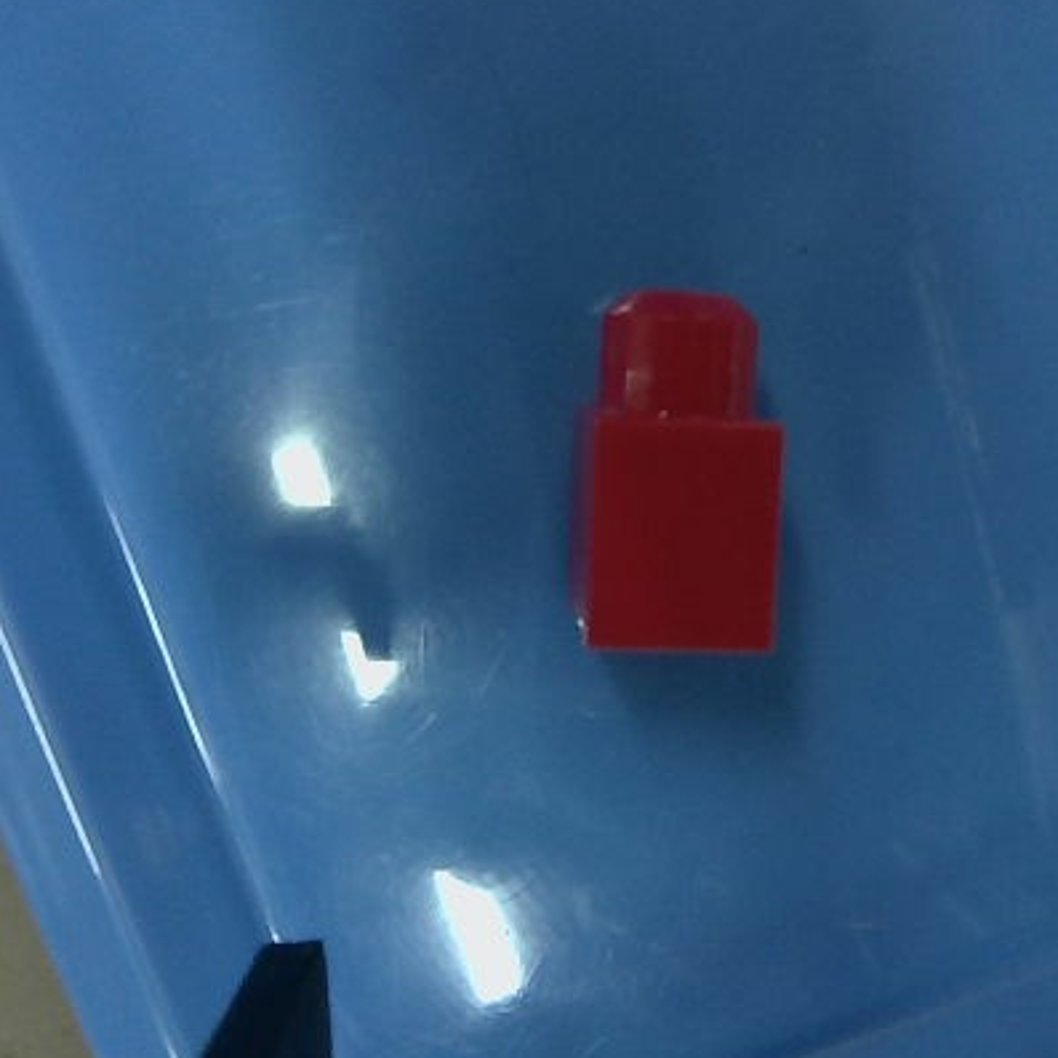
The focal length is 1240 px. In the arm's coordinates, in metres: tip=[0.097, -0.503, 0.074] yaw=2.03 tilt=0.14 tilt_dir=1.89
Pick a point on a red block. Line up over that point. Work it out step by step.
Red block: pixel (680, 462)
Where the gripper would land: (612, 770)
Error right in the image ~ 0.008 m
Error up in the image ~ 0.062 m
Image right, in the arm's axes = (cos(yaw), sin(yaw)) = (cos(2.03), sin(2.03)) = (-0.443, 0.896)
Image up, in the arm's axes = (-sin(yaw), cos(yaw)) = (-0.896, -0.443)
Move = error right * image right + error up * image up = 0.008 * (-0.443, 0.896) + 0.062 * (-0.896, -0.443) = (-0.059, -0.020) m
Goal = tip + move = (0.097, -0.503) + (-0.059, -0.020) = (0.038, -0.523) m
Distance to move = sqrt((-0.059)**2 + (-0.020)**2) = 0.062 m
Lined up before moving (within 0.02 m)? 0.062 >= 0.02, so no
